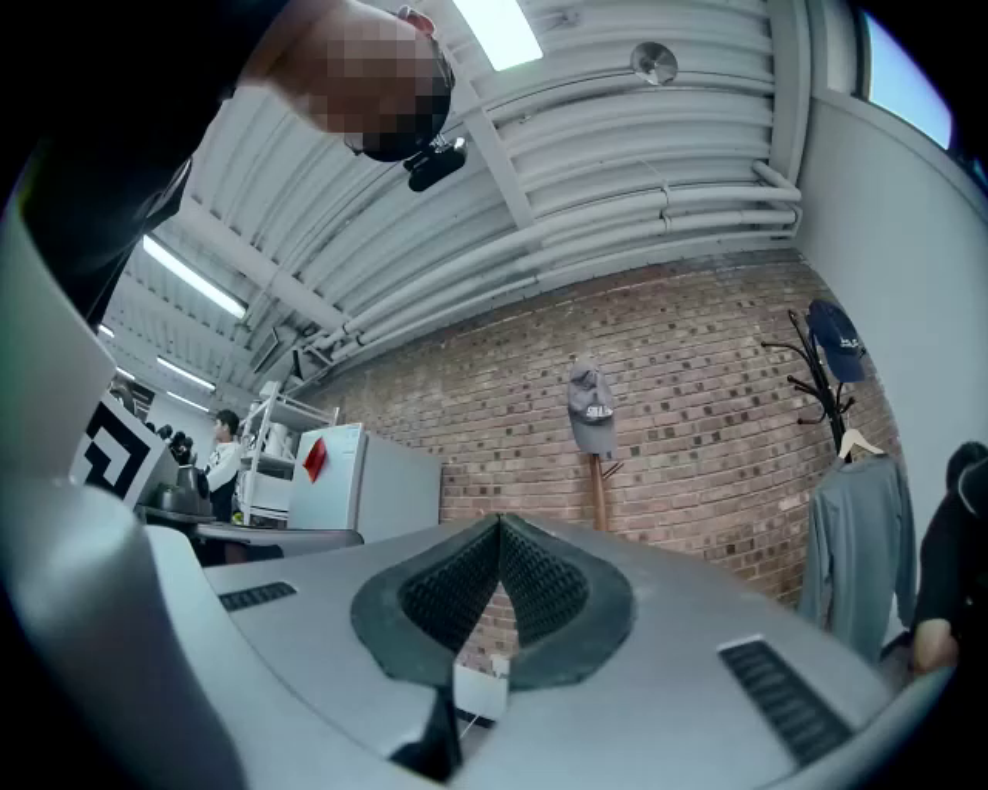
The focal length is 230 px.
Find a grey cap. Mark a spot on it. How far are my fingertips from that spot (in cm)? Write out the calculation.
Where the fingertips would meet: pixel (483, 504), depth ≈ 10.7 cm
Grey cap: pixel (588, 394), depth ≈ 61.4 cm
Ahead = object depth − fingertip depth = 61.4 − 10.7 = 50.7 cm
Right of the fingertips ≈ 25.6 cm
Down from the fingertips ≈ -5.7 cm
Total distance = √(ahead² + right² + down²) = √(50.7² + 25.6² + (-5.7)²) = 57.1 cm
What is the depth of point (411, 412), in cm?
155.0
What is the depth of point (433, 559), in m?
0.072
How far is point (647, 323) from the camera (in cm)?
109.2
